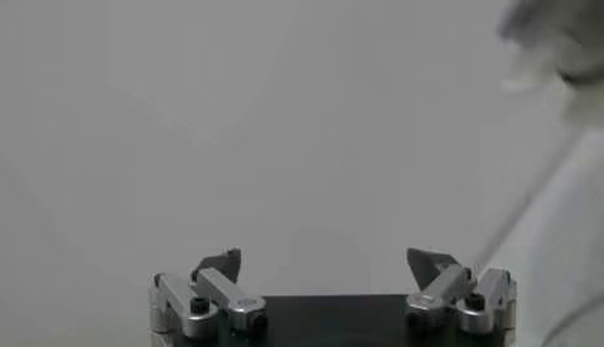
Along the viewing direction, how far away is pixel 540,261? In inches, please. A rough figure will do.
21 inches.
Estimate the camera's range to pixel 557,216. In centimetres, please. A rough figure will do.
56 centimetres.
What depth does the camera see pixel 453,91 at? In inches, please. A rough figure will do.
26 inches.
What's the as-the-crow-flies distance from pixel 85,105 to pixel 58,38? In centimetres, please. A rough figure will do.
14 centimetres.
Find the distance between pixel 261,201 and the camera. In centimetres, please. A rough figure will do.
76 centimetres.
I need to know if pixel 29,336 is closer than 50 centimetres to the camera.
No.
